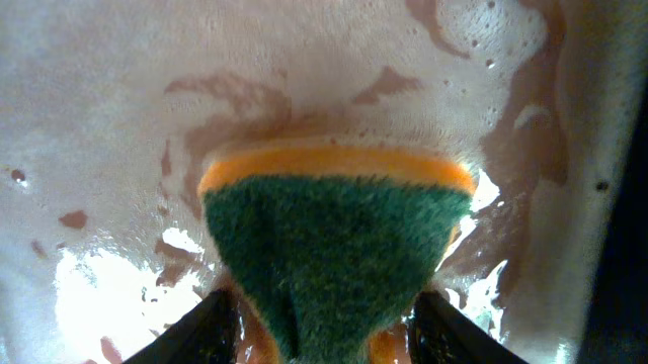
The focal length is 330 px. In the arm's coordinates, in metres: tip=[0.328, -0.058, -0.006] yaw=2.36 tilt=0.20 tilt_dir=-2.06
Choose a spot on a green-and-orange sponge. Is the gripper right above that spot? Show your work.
Green-and-orange sponge: at (334, 233)
Spot straight below the gripper: (322, 298)
Error right in the image ≈ 0.003 m
Error up in the image ≈ 0.028 m
Image right, in the arm's axes = (cos(yaw), sin(yaw)) = (cos(2.36), sin(2.36)) = (-0.710, 0.704)
Image up, in the arm's axes = (-sin(yaw), cos(yaw)) = (-0.704, -0.710)
Move = error right × image right + error up × image up = 0.003 × (-0.710, 0.704) + 0.028 × (-0.704, -0.710) = (-0.022, -0.018) m
Goal = tip + move = (0.328, -0.058) + (-0.022, -0.018) = (0.306, -0.076) m
Distance to move = √((-0.022)² + (-0.018)²) = 0.028 m
Lined up (within 0.02 m)? 0.028 ≥ 0.02, so no
